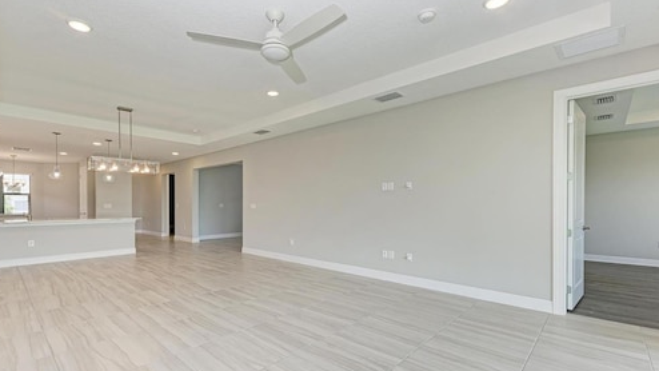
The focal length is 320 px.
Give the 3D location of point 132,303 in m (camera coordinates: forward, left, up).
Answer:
(3.60, 2.39, -1.43)

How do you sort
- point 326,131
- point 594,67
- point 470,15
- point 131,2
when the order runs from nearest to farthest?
point 131,2 < point 470,15 < point 594,67 < point 326,131

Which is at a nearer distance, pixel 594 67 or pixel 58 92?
pixel 594 67

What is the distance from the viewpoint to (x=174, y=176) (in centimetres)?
1047

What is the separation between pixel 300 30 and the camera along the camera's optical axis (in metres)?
2.43

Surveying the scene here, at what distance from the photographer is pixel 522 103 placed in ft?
13.3

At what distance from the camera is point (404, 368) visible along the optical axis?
240cm

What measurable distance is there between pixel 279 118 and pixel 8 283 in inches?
195

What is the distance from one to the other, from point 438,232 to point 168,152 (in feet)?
23.9

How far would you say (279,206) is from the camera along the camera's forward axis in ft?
22.5

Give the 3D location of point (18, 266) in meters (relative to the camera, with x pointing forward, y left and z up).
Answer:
(5.50, 5.94, -1.54)

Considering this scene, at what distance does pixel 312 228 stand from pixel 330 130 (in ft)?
6.23

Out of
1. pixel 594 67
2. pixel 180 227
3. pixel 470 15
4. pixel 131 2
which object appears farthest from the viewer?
pixel 180 227

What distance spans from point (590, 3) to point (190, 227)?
31.0 feet

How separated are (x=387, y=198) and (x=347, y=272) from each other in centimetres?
150

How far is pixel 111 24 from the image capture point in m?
2.82

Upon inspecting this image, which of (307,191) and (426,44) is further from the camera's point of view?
(307,191)

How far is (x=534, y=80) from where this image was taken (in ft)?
13.1

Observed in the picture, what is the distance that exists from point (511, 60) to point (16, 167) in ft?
46.6

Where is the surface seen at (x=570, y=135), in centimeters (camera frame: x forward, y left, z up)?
(383, -260, 53)

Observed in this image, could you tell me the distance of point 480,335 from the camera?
3077 mm

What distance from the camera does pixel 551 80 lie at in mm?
3889

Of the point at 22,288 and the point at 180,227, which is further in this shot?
the point at 180,227
